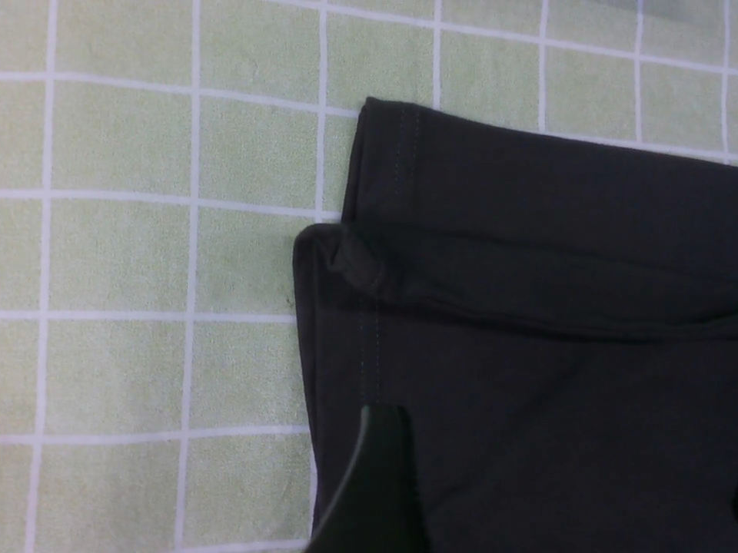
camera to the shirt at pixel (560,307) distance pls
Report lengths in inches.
11.2 in

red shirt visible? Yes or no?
No

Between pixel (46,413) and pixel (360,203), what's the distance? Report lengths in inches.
5.1 in

